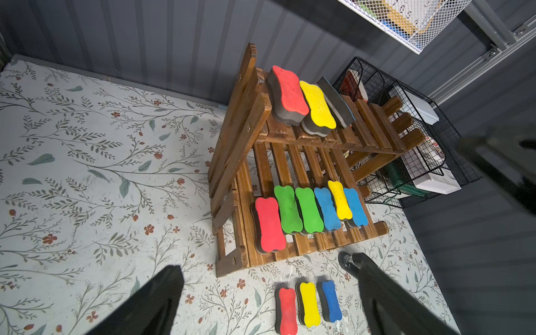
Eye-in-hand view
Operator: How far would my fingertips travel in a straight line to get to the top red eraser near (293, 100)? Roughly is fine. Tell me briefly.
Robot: I estimate 163 mm.
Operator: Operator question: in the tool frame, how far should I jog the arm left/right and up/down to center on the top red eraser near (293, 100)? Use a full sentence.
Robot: Move the gripper 28 mm to the right and 57 mm up.
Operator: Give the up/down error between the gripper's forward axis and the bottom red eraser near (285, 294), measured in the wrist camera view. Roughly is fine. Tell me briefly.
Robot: 285 mm down in the tool frame.
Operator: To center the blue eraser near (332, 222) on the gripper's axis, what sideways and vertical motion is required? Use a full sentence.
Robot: Move the gripper 105 mm to the right and 124 mm down.
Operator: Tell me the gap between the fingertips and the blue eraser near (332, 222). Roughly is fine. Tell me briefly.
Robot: Something like 237 mm.
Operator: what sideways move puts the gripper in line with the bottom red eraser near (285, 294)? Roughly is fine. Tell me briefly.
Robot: Should be 35 mm to the right.
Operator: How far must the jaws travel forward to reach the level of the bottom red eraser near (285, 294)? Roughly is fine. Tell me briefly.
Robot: Approximately 160 mm.
